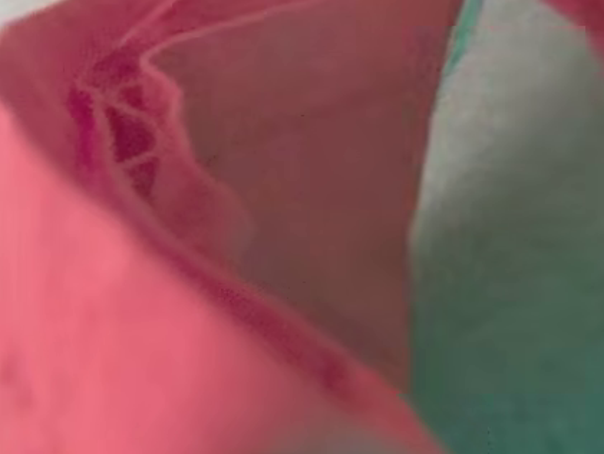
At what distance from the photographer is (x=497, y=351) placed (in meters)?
0.147

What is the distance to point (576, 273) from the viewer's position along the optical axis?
5.58 inches

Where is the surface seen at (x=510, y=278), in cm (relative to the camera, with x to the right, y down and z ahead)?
(3.9, 1.0, 15.1)

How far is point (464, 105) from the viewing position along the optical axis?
6.92 inches

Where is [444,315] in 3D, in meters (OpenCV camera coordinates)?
(0.029, 0.018, 0.159)

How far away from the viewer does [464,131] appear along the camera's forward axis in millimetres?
173

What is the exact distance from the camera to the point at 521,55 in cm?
16.9

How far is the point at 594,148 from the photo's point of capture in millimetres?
148

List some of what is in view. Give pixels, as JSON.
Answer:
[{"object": "garment", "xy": [185, 303]}]

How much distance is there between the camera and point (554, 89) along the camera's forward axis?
0.159 metres

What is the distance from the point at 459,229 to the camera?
16.4 cm
